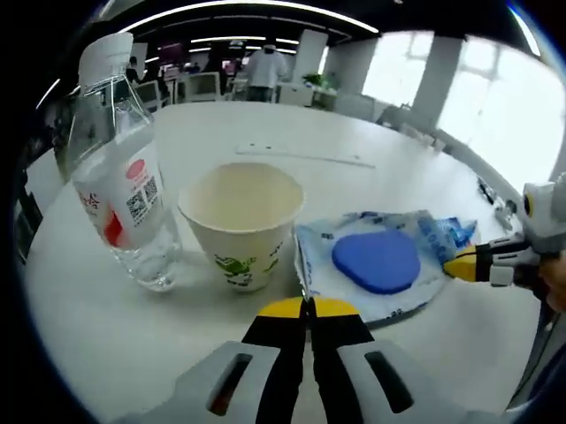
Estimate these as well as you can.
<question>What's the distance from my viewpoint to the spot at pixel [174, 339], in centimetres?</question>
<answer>9.2 cm.</answer>
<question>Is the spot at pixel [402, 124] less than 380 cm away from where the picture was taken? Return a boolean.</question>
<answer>True</answer>
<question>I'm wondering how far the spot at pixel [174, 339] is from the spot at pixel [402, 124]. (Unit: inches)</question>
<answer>92.6 in.</answer>
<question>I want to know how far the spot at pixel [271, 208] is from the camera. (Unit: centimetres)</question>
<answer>13.3 cm.</answer>
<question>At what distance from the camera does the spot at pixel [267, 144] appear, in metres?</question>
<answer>0.359 m.</answer>
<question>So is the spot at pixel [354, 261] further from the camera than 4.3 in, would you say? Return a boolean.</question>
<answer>True</answer>
